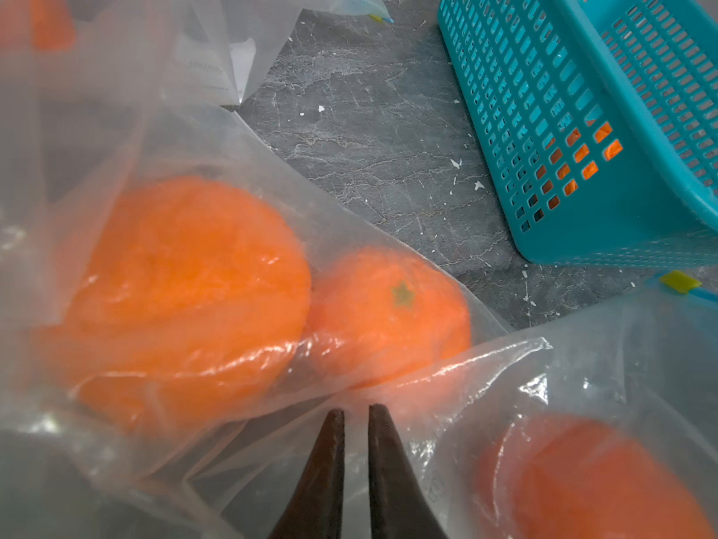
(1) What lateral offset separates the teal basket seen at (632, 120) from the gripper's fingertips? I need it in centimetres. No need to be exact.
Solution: 11 centimetres to the right
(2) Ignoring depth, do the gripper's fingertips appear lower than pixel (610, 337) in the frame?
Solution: yes
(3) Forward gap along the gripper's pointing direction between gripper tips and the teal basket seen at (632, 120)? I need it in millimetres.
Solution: 74 millimetres
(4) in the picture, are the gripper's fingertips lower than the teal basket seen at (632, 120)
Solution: yes
